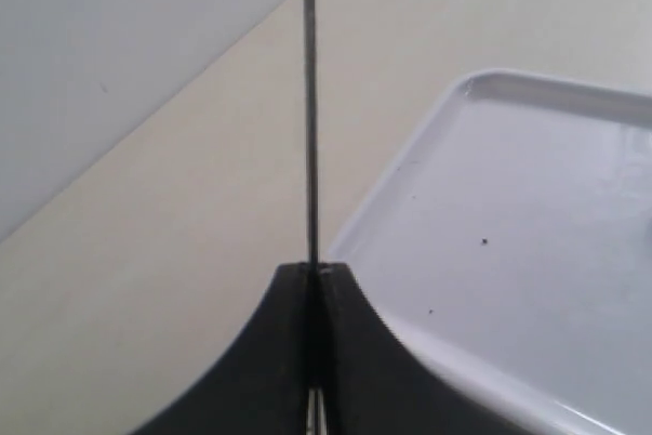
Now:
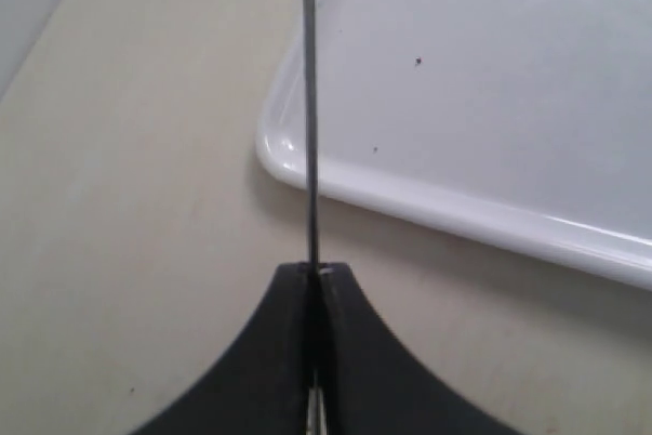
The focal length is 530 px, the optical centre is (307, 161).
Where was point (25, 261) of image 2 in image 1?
[53, 335]
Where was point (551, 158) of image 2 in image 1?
[605, 364]
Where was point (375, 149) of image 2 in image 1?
[430, 312]
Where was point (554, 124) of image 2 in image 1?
[609, 332]
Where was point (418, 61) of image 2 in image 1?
[484, 241]
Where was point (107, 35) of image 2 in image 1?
[194, 147]
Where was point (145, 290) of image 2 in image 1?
[169, 396]
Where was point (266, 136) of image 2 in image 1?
hidden
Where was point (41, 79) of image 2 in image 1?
[121, 170]
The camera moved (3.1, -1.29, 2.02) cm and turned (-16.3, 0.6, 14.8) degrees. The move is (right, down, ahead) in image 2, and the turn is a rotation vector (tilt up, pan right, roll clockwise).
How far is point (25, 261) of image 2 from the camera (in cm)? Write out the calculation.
Same point in image 1: (53, 335)
Lens distortion: small
With the camera's turn undone = (53, 335) rotated by (16.3, -0.6, -14.8) degrees = (94, 236)
Disparity in x = 94 - 25 = 69 px
Pixels from centre = 94 - 307 = -213 px
Depth = (focal length * move right - pixels from centre * move ahead) / disparity = (530 * 3.1 - (-213) * 2.02) / 69 = (1643 - (-430.26)) / 69 = 2073.26 / 69 = 30.0 cm
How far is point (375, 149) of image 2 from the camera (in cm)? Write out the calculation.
Same point in image 1: (430, 312)
Lens distortion: small
With the camera's turn undone = (430, 312) rotated by (16.3, -0.6, -14.8) degrees = (435, 125)
Disparity in x = 435 - 375 = 60 px
Pixels from centre = 435 - 307 = 128 px
Depth = (focal length * move right - pixels from centre * move ahead) / disparity = (530 * 3.1 - 128 * 2.02) / 60 = (1643 - 258.56) / 60 = 1384.44 / 60 = 23.1 cm
